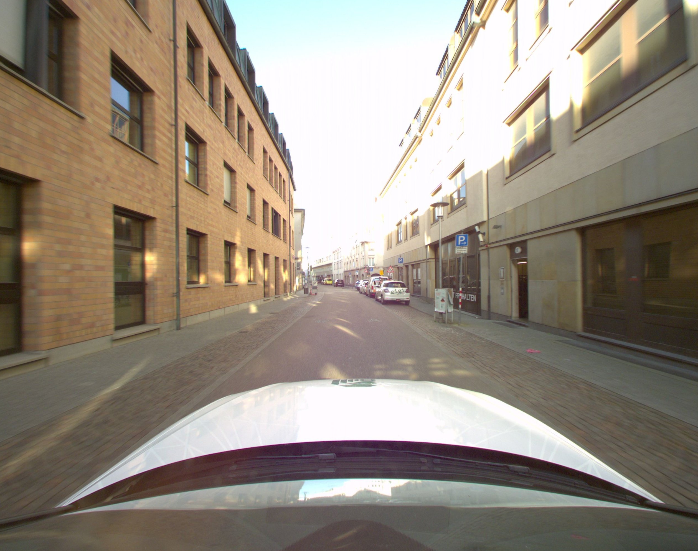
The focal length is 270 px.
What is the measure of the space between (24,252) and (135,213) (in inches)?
109

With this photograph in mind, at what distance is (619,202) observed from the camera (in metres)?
5.55

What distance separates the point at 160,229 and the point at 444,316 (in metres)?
10.9

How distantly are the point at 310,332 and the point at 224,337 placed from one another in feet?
8.24

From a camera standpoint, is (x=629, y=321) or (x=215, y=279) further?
(x=215, y=279)

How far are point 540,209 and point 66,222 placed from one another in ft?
38.1

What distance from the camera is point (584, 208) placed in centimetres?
639

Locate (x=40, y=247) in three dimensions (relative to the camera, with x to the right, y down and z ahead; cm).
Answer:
(-580, -51, 506)

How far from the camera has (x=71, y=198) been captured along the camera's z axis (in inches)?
219

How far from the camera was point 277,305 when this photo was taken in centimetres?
1732

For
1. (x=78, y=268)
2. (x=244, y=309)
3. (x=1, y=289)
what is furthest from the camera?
(x=244, y=309)

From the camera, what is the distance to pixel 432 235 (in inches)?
701

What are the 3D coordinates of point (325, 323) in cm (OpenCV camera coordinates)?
(-81, 166, 928)

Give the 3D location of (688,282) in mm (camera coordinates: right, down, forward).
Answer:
(6048, 123, 4777)

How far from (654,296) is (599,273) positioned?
1241mm

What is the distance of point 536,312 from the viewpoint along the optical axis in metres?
8.12

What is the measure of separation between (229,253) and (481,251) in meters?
12.2

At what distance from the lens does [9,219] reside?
16.4 feet

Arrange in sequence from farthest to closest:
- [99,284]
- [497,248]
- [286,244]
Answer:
1. [286,244]
2. [497,248]
3. [99,284]

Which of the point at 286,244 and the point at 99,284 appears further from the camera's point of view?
the point at 286,244

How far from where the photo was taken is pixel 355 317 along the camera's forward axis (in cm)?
1055

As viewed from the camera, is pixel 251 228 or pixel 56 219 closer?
pixel 56 219

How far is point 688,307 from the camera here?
4.78m
